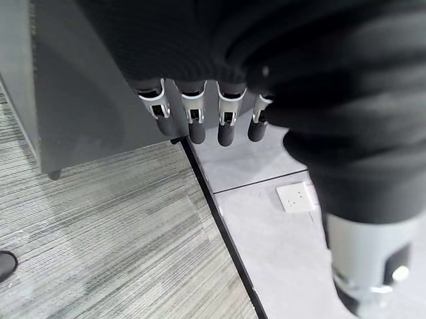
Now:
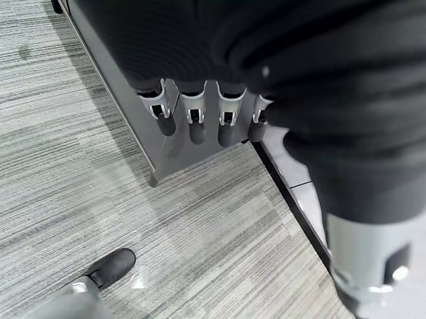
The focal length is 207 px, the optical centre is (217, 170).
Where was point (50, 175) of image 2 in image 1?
out of view
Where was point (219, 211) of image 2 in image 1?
[137, 213]
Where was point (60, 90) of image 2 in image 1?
out of view
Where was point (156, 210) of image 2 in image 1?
[54, 207]
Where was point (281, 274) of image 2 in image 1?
[195, 278]
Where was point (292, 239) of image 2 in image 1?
[210, 243]
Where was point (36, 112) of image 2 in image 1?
out of view
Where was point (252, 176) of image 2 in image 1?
[179, 178]
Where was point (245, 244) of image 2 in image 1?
[162, 248]
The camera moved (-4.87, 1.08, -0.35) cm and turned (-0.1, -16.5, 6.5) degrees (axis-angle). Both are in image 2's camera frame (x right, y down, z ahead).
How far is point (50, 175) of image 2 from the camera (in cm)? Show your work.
Same point in image 1: out of view, so can't triangulate
Estimated depth ≈ 55.7 cm
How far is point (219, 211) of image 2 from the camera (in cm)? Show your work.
Same point in image 1: (137, 213)
Lens distortion: small
Without the rotation = (137, 213) rotated by (0.1, 16.5, -6.5) degrees = (205, 215)
Parallax in x = 205 - 219 = -14 px
Pixels from centre = 205 - 217 = -12 px
Depth = (focal length * move right - pixels from centre * move ahead) / parallax = (207 * (-4.87) - (-12) * (-0.35)) / (-14) = (-1008.09 - 4.2) / (-14) = -1012.29 / (-14) = 72.3 cm
